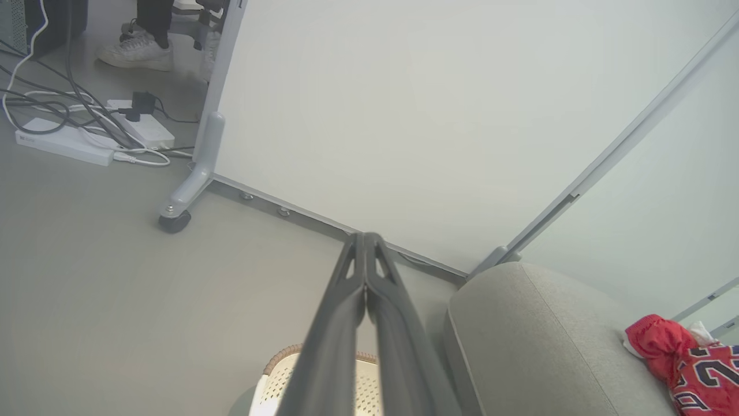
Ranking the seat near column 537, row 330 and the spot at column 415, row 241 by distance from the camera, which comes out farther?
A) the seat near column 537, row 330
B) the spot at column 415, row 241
B)

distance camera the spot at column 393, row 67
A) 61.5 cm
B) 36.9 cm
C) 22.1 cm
A)

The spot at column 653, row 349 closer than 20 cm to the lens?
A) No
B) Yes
A)

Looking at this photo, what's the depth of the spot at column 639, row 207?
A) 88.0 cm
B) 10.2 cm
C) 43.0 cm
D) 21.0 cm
A)

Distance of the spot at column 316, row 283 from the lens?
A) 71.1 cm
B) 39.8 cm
A)

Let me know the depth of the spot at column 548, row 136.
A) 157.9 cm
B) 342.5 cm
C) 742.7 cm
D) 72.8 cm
D)

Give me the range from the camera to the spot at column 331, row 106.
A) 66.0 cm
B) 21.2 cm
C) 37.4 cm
A)

